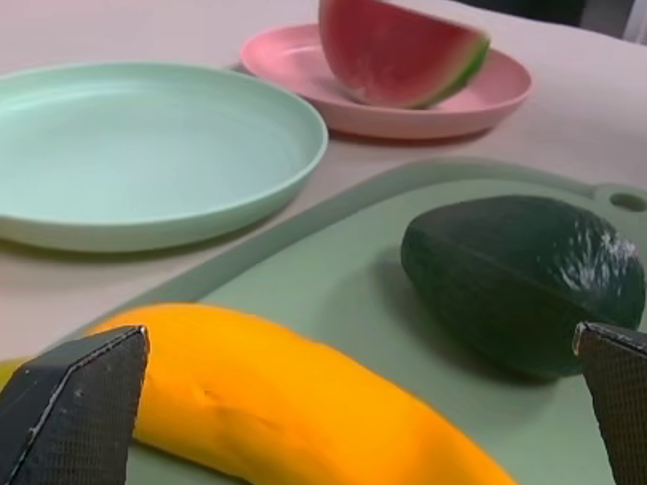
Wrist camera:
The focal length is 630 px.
The dark green avocado is how far from the camera?
(A) 18.9 centimeters (B) 10.4 centimeters (C) 34.2 centimeters (D) 62.1 centimeters
Answer: A
narrower than 20 centimeters, the dark green avocado?
(A) No (B) Yes
Answer: B
